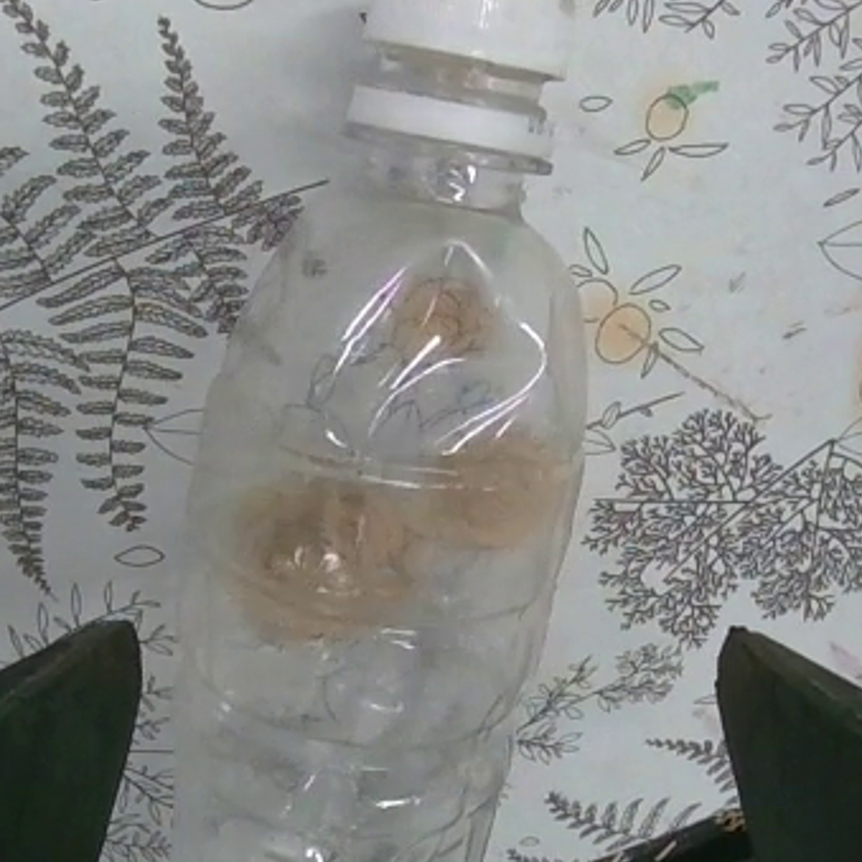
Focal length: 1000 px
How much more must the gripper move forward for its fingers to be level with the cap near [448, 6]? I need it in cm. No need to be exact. 6 cm
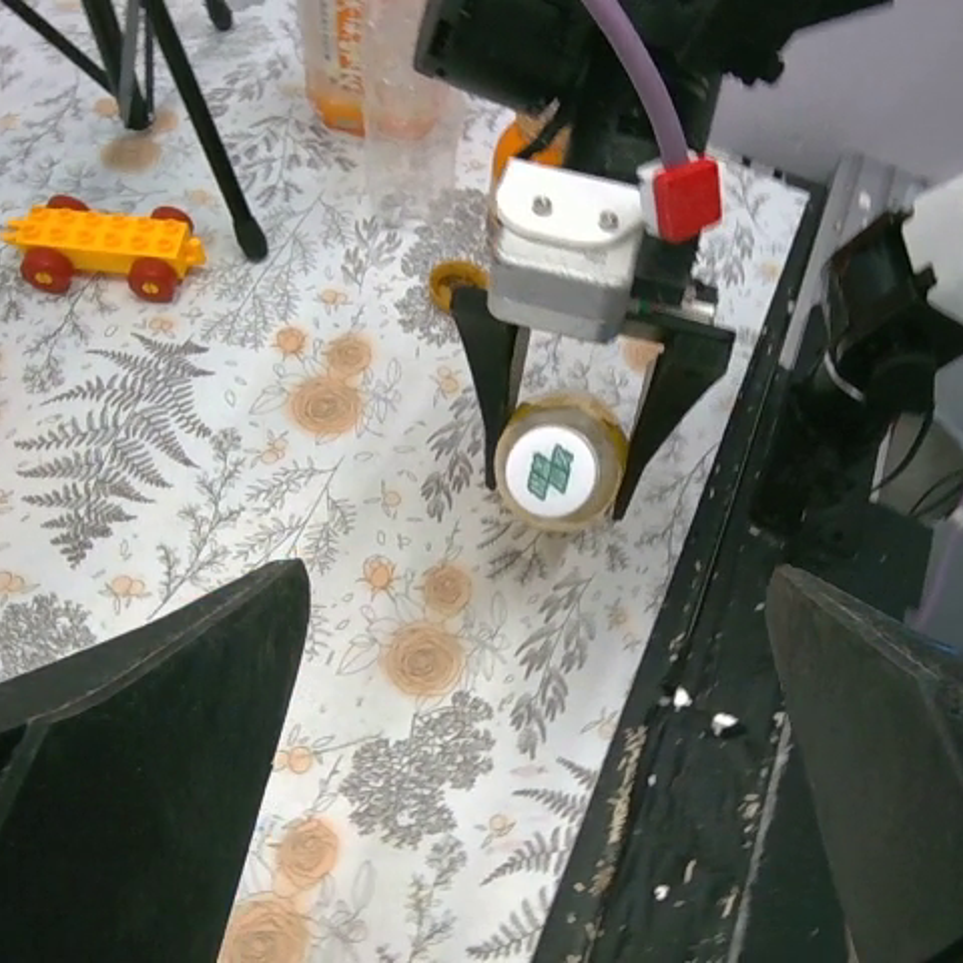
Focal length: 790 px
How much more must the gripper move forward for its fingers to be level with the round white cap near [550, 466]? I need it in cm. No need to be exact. 8 cm
